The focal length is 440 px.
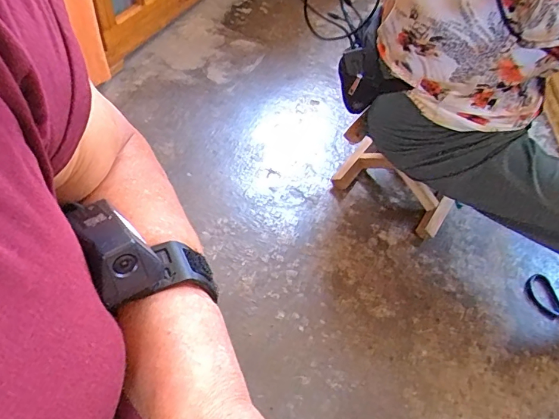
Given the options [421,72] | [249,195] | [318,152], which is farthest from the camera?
[318,152]

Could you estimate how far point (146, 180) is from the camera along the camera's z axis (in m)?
0.296

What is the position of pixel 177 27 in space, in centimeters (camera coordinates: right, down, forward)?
(-31.0, -55.5, 133.4)

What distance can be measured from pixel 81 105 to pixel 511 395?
0.793 meters

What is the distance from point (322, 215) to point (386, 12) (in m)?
0.402

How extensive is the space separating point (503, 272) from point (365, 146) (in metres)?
0.384

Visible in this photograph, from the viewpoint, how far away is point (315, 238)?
35.35 inches

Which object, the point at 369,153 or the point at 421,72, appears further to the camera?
the point at 369,153

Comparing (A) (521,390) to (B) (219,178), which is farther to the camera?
(B) (219,178)

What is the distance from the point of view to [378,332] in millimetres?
783

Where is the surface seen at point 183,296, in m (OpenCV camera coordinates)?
(-0.052, 0.047, 0.238)

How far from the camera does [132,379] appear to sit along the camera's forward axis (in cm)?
21.4

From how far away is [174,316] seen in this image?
0.225m

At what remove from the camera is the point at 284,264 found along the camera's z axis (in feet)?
2.790

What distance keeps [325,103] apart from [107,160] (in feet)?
3.152

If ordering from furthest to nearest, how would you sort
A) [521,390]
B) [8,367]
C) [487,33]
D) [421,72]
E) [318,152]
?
1. [318,152]
2. [521,390]
3. [421,72]
4. [487,33]
5. [8,367]

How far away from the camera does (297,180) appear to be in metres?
0.990

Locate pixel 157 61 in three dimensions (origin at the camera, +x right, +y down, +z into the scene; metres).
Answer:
(-0.347, -0.420, 1.245)

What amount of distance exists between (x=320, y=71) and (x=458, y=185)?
0.643 meters

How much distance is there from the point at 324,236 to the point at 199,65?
2.136 ft

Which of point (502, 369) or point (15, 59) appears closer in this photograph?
point (15, 59)

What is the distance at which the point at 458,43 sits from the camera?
0.616m

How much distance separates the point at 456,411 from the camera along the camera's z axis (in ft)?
2.350
